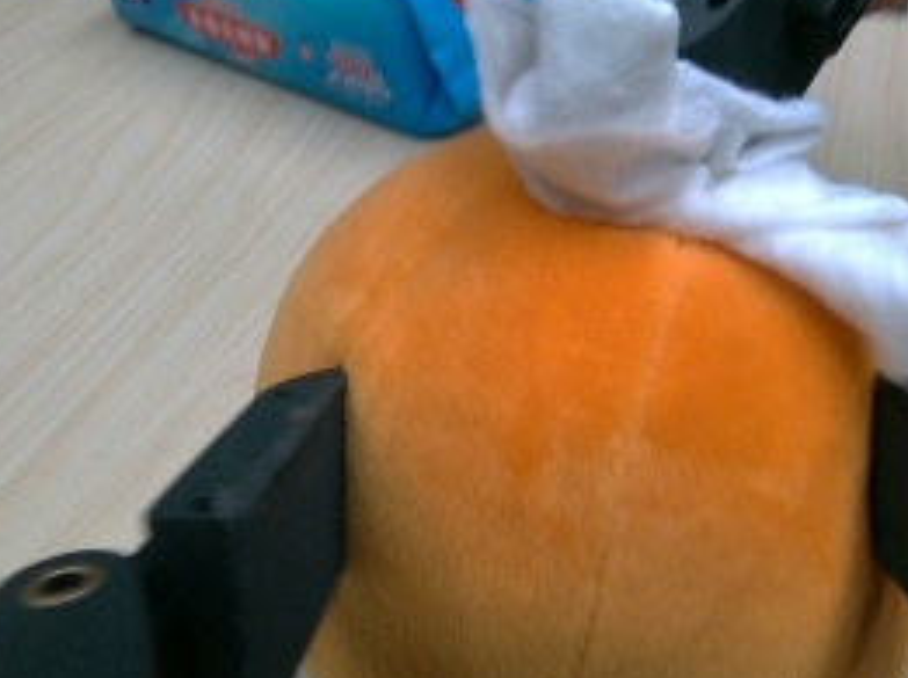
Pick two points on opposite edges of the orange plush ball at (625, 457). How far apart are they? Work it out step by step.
Real size ≈ 5.9 cm
Edges: (349, 502), (867, 419)
Size in pixels = √((867 - 349)² + (502 - 419)²) = 525 px
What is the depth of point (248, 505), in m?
0.062
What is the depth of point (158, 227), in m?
0.265
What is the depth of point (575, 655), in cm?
7.3
